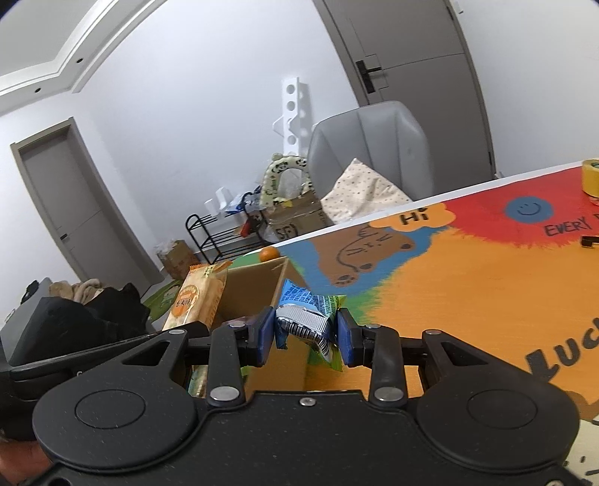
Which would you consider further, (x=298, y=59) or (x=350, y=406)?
(x=298, y=59)

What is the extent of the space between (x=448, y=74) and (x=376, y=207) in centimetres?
129.2

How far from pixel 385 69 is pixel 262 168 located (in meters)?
1.14

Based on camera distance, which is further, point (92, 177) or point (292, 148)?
point (92, 177)

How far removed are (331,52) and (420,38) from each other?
607 mm

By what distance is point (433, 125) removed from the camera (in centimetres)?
164.7

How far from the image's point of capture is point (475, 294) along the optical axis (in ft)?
0.96

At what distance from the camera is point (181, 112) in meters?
1.85

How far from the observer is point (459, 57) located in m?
1.33

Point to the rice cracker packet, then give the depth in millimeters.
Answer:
[198, 299], 197 millimeters

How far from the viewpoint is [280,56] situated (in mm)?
1557

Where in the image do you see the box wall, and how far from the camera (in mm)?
[255,288], 373 mm

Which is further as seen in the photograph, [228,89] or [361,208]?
[228,89]

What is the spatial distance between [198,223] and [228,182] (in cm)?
50.0

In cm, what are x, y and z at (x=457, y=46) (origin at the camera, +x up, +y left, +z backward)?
(132.3, -98.9, -129.1)

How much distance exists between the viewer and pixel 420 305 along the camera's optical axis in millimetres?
321

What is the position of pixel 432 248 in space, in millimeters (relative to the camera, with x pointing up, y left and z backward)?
(-2, -191, -399)

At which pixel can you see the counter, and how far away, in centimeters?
[468,299], 29.2 centimeters

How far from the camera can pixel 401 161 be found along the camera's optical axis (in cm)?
95.6

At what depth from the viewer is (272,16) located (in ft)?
4.56
